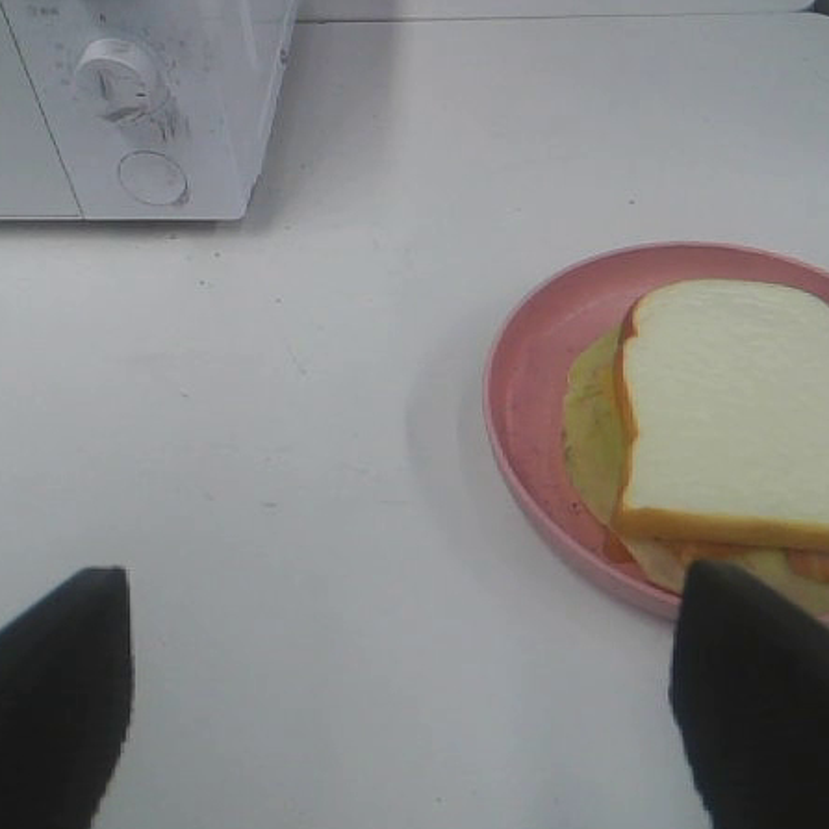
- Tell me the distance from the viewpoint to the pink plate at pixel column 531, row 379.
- 45.3 cm
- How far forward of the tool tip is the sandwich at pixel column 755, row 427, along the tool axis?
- 24.4 cm
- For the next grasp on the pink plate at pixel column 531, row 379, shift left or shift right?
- Right
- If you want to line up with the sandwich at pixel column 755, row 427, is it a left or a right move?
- Right
